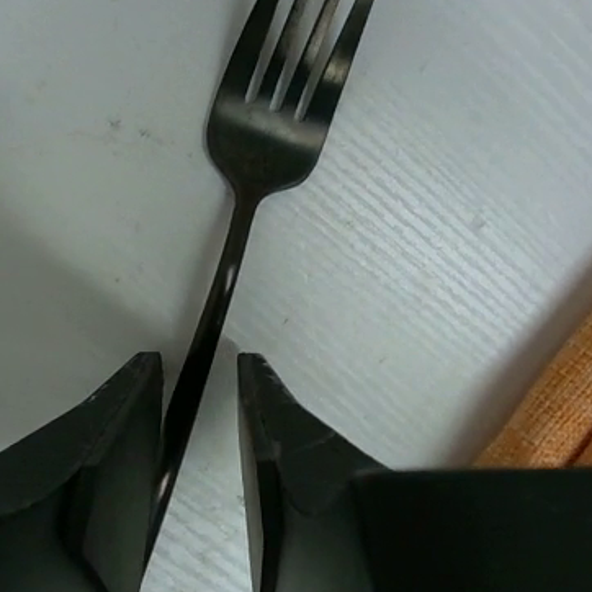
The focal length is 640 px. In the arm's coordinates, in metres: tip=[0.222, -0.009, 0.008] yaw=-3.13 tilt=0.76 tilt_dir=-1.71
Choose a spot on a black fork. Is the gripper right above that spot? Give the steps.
Black fork: pixel (282, 108)
Going straight down, the gripper lands at: (208, 365)
Gap right in the picture ≈ 0.016 m
Gap up in the picture ≈ 0.057 m
Picture right, in the arm's axes = (cos(yaw), sin(yaw)) = (cos(-3.13), sin(-3.13)) = (-1.000, -0.012)
Picture up, in the arm's axes = (-sin(yaw), cos(yaw)) = (0.012, -1.000)
Move = gap right × picture right + gap up × picture up = 0.016 × (-1.000, -0.012) + 0.057 × (0.012, -1.000) = (-0.015, -0.057) m
Goal = tip + move = (0.222, -0.009) + (-0.015, -0.057) = (0.207, -0.066) m
Distance to move = √((-0.015)² + (-0.057)²) = 0.059 m
Lined up (within 0.02 m)? 0.059 ≥ 0.02, so no
